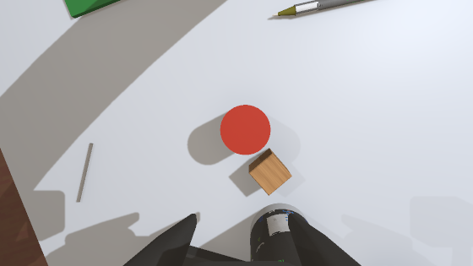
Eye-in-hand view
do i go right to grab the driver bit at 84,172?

No

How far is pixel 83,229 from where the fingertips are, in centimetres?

Approx. 22.7 cm

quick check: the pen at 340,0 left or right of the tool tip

Right

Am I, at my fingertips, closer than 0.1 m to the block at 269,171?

Yes

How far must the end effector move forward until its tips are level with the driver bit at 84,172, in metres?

Approx. 0.107 m

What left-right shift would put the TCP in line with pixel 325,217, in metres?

Right: 0.096 m

